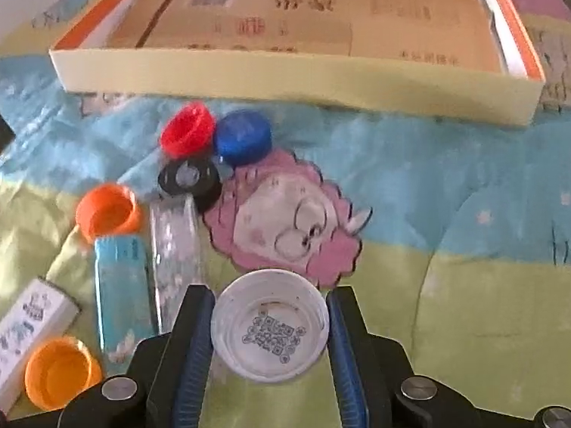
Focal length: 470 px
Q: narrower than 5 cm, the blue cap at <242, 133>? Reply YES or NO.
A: YES
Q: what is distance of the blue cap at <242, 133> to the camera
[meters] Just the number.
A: 0.231
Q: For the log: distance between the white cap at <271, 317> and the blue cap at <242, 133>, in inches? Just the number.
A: 4.9
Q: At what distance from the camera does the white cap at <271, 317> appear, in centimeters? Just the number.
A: 12.2
